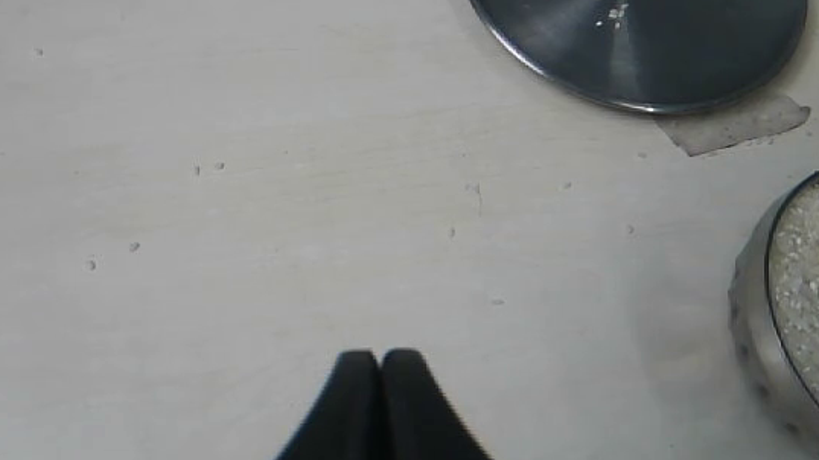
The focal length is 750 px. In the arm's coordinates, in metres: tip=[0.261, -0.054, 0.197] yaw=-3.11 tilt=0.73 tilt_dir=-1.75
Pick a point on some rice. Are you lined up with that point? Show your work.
Rice: at (815, 256)
Spot straight below the gripper: (282, 456)
Offset right in the image ≈ 0.217 m
Offset up in the image ≈ 0.081 m
Image right, in the arm's axes = (cos(yaw), sin(yaw)) = (cos(-3.11), sin(-3.11)) = (-1.000, -0.032)
Image up, in the arm's axes = (-sin(yaw), cos(yaw)) = (0.032, -1.000)
Move = offset right · image right + offset up · image up = 0.217 · (-1.000, -0.032) + 0.081 · (0.032, -1.000) = (-0.214, -0.088) m
Target = tip + move = (0.261, -0.054) + (-0.214, -0.088) = (0.047, -0.142) m
Distance to move = √((-0.214)² + (-0.088)²) = 0.231 m
Lined up (within 0.02 m)? 0.231 ≥ 0.02, so no
